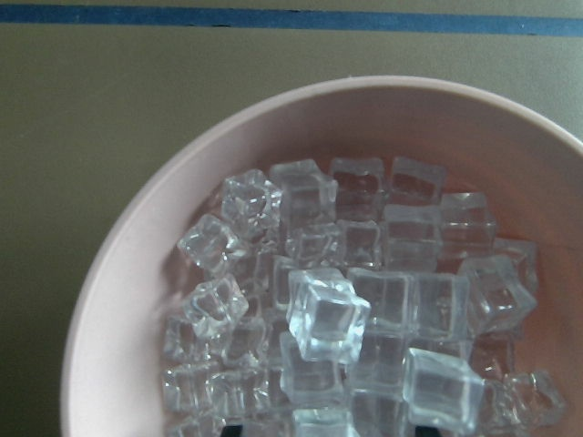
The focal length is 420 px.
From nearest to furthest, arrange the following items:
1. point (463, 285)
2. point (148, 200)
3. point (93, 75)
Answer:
1. point (148, 200)
2. point (463, 285)
3. point (93, 75)

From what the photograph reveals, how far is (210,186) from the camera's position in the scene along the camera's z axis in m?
0.162

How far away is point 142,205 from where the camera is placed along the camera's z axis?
5.09 inches

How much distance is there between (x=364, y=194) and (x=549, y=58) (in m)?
0.145

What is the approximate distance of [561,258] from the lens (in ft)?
0.557

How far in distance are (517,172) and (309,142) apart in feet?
0.260

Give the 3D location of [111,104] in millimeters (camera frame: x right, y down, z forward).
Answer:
(-97, -60, 225)

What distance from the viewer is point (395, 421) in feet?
0.545

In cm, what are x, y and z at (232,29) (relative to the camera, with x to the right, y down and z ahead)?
(-3.2, -10.1, 22.7)

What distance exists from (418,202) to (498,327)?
0.196 feet

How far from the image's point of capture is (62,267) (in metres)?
0.224

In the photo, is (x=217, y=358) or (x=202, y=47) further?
(x=202, y=47)

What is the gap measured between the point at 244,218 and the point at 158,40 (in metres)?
0.122

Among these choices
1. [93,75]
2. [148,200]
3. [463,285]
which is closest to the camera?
[148,200]

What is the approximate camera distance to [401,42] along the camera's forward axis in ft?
0.754

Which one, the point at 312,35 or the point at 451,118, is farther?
the point at 312,35

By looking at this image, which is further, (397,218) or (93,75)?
(93,75)

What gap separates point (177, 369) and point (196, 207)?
2.73 inches

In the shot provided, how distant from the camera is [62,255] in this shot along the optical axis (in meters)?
0.224

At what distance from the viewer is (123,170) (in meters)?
0.225

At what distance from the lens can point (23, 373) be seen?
0.223 m

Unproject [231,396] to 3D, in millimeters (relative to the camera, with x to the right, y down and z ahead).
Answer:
(-25, 75, 176)

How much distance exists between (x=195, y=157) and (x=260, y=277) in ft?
0.217
